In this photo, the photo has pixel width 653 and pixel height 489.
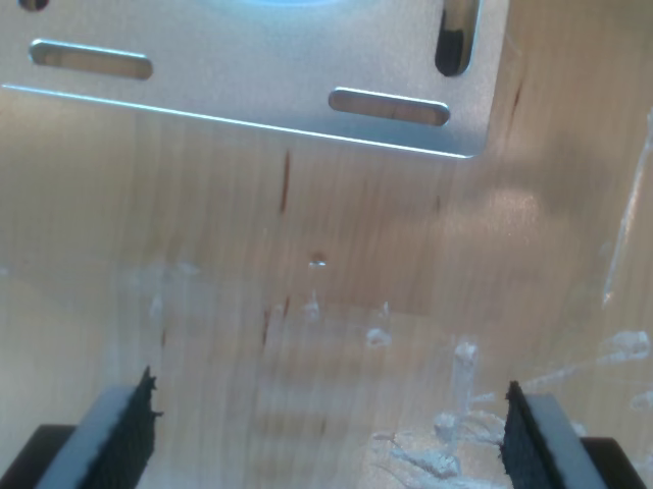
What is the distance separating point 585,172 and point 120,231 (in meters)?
0.13

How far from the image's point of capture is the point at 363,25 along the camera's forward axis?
158 millimetres

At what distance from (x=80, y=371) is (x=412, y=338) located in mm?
93

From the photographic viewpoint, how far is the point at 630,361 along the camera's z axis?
174 mm

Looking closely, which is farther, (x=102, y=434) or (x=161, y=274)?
(x=161, y=274)

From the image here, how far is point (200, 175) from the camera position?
16.7cm

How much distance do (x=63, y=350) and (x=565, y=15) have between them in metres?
0.16

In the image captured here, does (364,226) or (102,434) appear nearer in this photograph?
(102,434)

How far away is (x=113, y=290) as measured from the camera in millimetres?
171

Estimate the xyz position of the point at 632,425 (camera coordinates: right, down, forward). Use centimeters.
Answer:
(8.3, 5.2, 17.5)

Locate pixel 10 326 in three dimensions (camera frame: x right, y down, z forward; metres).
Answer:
(-0.089, 0.023, 0.172)

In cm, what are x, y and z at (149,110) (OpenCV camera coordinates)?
(-4.9, -3.5, 16.5)

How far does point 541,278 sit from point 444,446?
0.05 metres

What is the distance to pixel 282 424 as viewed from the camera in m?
0.17

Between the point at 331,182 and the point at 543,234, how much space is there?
0.195 ft

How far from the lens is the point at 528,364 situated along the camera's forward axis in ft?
0.57

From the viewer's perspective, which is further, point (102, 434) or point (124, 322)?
point (124, 322)

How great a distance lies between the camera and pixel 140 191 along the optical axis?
0.551 ft

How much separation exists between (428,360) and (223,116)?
86mm

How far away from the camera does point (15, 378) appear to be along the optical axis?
0.17 metres

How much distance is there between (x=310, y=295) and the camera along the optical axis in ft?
0.56
